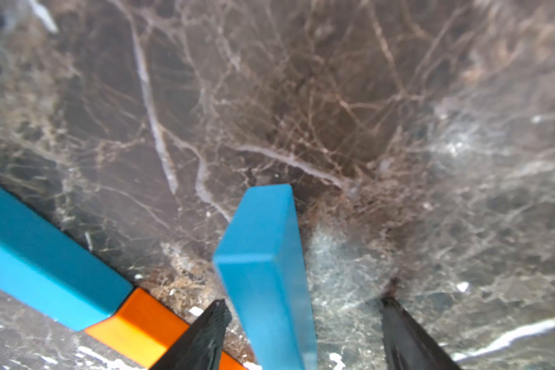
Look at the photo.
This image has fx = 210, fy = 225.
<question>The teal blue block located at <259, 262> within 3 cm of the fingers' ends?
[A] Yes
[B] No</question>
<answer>[B] No</answer>
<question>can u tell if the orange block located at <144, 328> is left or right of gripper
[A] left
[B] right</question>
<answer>[A] left</answer>
